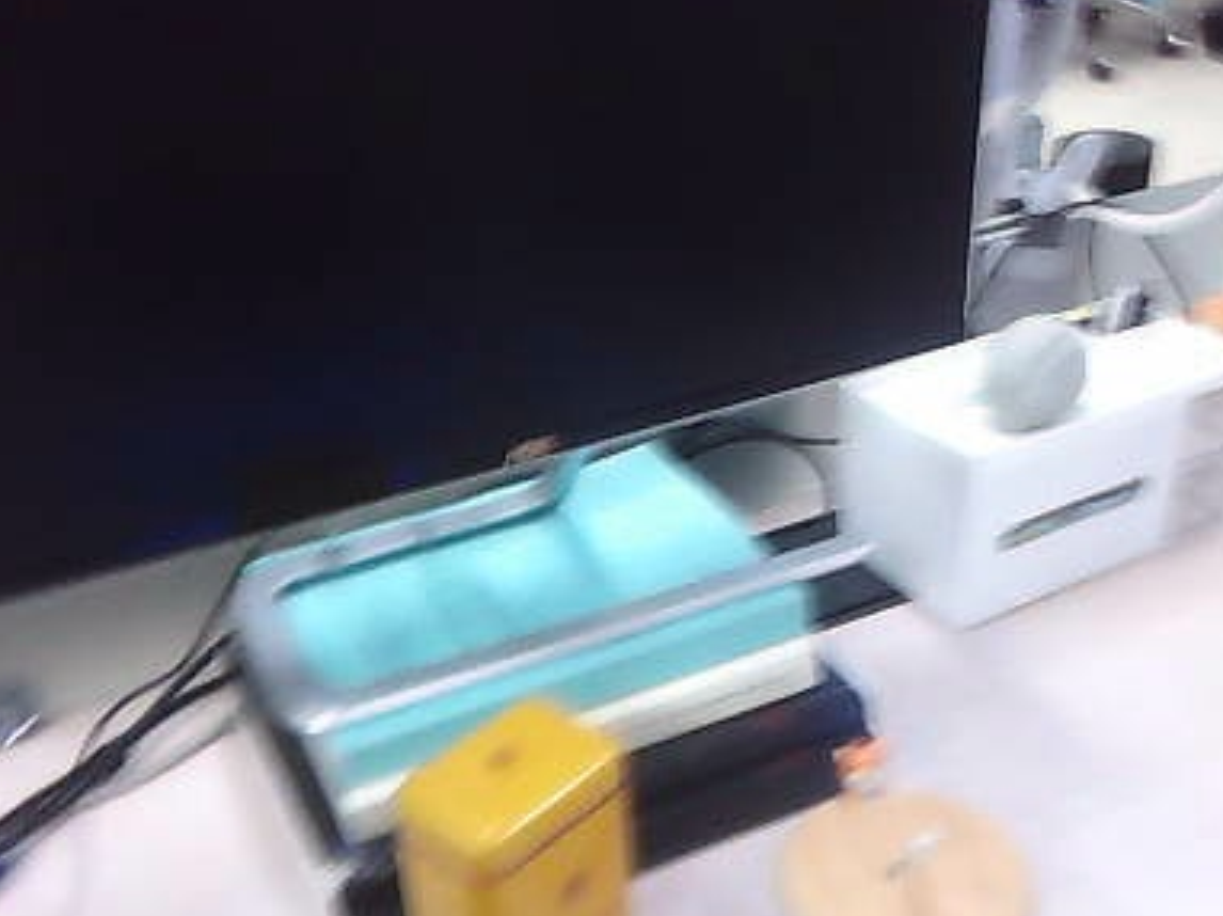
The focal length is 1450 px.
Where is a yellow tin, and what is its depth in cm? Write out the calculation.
Position in the image: (513, 821)
Edges: (409, 901), (629, 878)
Span in pixels = sqrt((629 - 409)^2 + (901 - 878)^2) = 221 px
Actual span ≈ 9.2 cm
Distance = focal length * actual span / span in pixels = 1450 * 9.2 / 221 = 60.4 cm
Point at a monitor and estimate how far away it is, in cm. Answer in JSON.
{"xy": [270, 145], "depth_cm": 57.5}
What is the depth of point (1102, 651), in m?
0.85
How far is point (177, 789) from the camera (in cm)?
78.3
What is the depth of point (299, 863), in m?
0.73
